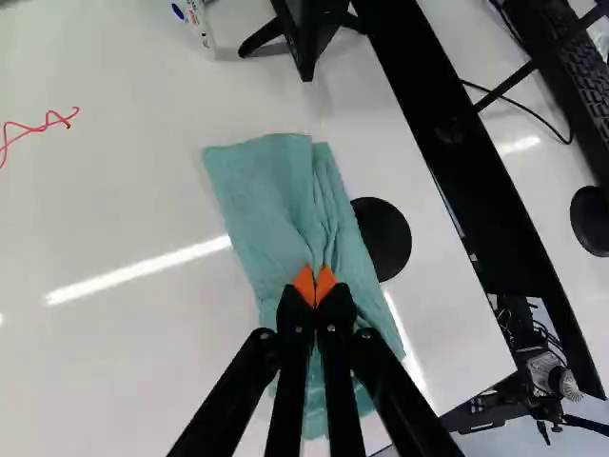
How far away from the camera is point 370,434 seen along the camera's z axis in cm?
21.0

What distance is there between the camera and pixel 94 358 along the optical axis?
0.192 meters

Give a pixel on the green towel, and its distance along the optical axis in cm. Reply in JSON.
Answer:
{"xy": [259, 186], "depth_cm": 21.5}

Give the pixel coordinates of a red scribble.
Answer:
(37, 129)

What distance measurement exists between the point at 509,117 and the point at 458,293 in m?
0.227

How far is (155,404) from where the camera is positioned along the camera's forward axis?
193 millimetres

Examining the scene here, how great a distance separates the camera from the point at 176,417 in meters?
0.193

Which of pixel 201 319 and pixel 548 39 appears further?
pixel 548 39

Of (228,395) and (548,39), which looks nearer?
(228,395)

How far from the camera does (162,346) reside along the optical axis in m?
0.200

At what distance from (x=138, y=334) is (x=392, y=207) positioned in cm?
27.2

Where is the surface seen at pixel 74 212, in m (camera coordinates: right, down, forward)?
(-0.223, -0.022, 0.208)

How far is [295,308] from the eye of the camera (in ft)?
0.460

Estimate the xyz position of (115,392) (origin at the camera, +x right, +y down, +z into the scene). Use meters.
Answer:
(-0.170, 0.134, 0.190)

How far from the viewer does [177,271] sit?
21.1 cm

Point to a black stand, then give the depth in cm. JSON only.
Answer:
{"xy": [306, 32], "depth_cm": 17.1}

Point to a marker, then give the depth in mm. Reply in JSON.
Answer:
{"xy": [198, 21], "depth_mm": 206}

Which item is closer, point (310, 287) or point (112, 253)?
point (310, 287)

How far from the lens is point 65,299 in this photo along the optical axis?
7.72 inches

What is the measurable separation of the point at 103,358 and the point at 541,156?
51.1 cm

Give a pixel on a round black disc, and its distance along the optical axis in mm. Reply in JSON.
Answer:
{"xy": [383, 241], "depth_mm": 239}

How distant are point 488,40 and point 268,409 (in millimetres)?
500
